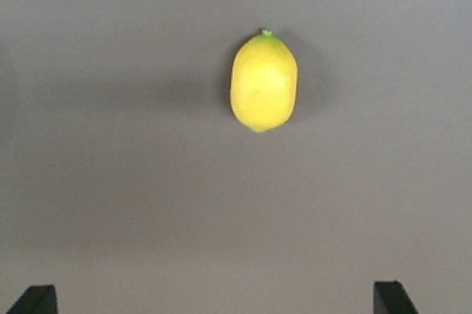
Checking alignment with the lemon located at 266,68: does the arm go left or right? right
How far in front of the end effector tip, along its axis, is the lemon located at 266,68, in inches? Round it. 12
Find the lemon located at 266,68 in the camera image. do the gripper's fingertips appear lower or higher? lower
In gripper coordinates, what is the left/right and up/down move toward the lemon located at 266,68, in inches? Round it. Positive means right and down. 1, -2
